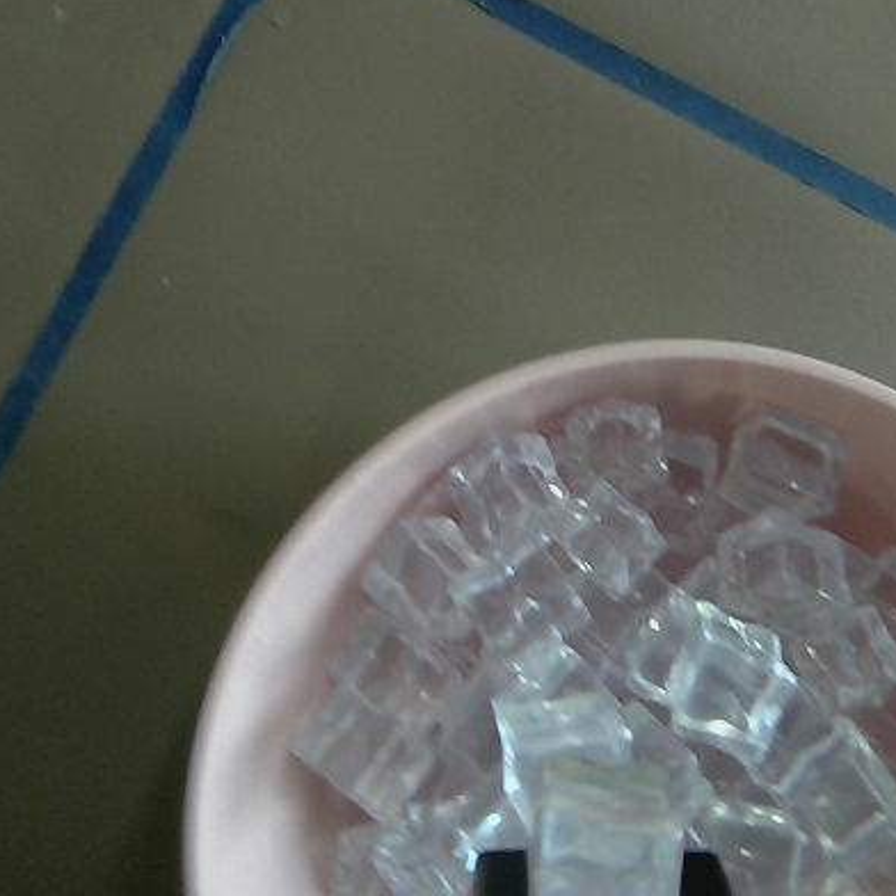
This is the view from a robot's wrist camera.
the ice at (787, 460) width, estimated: 27 mm
